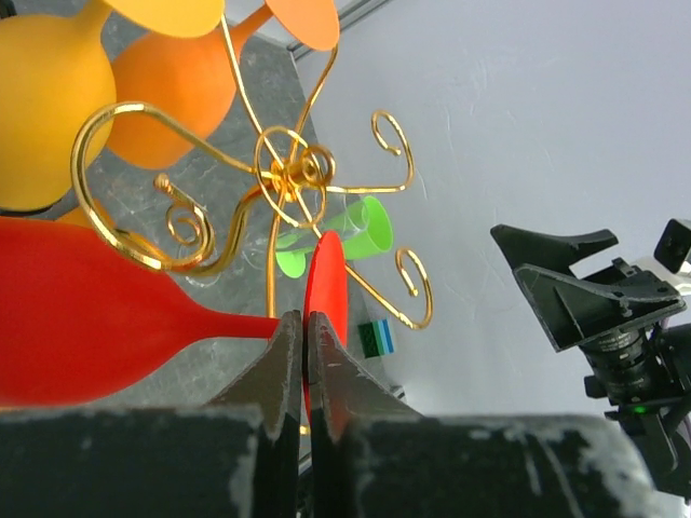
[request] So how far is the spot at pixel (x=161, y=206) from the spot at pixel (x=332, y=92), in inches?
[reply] about 20.5 inches
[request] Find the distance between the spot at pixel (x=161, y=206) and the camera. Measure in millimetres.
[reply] about 564 millimetres
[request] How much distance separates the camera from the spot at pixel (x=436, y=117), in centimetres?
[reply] about 85.6 centimetres
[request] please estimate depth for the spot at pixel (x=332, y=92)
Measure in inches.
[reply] about 37.6 inches
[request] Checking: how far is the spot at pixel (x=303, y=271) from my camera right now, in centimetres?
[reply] about 77.3 centimetres
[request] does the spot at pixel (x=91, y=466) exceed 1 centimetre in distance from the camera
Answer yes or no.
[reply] yes
